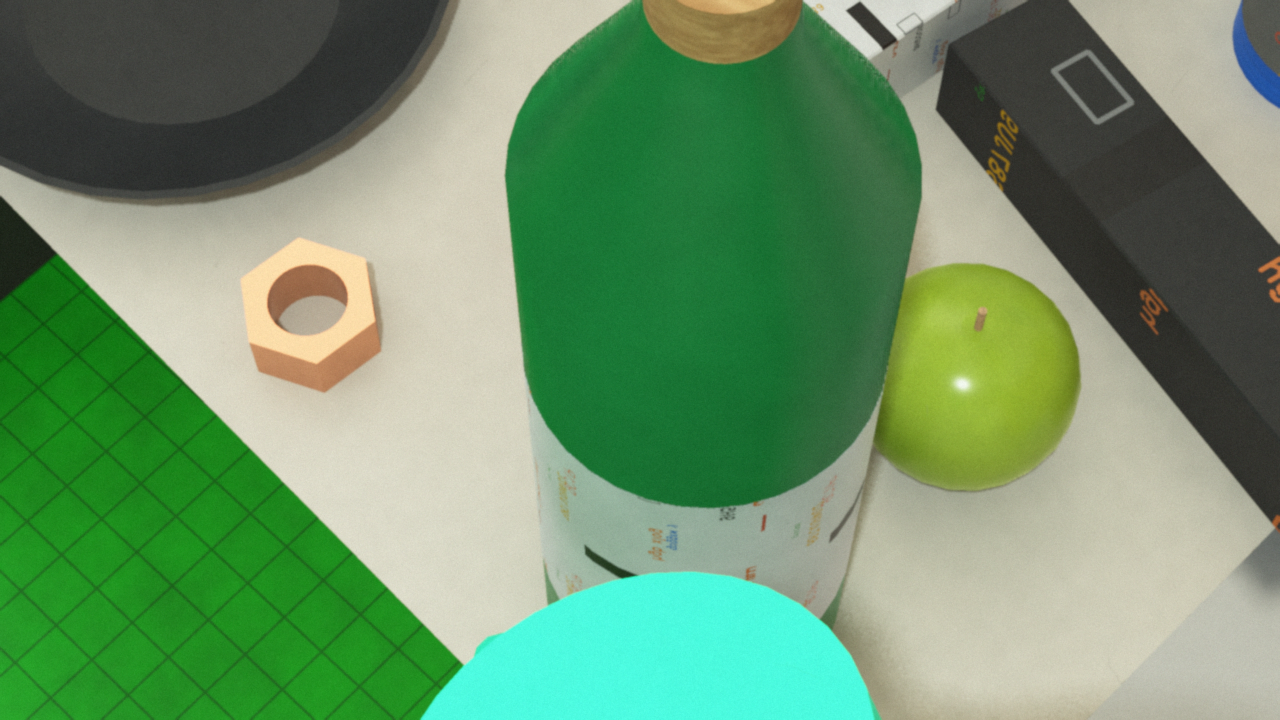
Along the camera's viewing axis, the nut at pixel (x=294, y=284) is 745 millimetres out.
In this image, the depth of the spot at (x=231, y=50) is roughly 792 millimetres.
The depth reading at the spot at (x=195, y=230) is 766 millimetres.
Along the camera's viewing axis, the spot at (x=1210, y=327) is 705 millimetres out.
